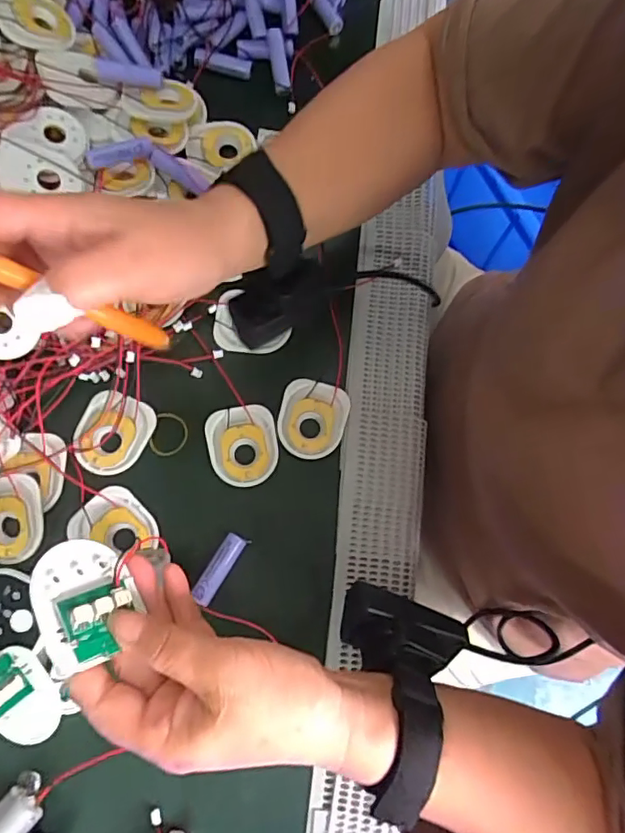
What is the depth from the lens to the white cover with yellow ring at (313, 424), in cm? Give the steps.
Edges: (322, 382), (302, 459)
Actual span across the view ≈ 5.9 cm
Span in the image = √((322 - 302)² + (459 - 382)²) = 80 px
Focal length ≈ 540 px
Distance from the camera = focal length · actual span / span in the image = 540 · 5.9 / 80 = 39.8 cm
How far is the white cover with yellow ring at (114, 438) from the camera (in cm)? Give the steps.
Edges: (131, 397), (93, 474)
Actual span across the view ≈ 6.1 cm
Span in the image = √((131 - 93)² + (474 - 397)²) = 86 px
Distance from the camera = focal length · actual span / span in the image = 540 · 6.1 / 86 = 38.3 cm
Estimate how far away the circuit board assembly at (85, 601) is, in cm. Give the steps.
Edges: (64, 541), (105, 662)
Actual span across the view ≈ 6.0 cm
Span in the image = √((105 - 64)² + (662 - 541)²) = 128 px
Distance from the camera = focal length · actual span / span in the image = 540 · 6.0 / 128 = 25.3 cm
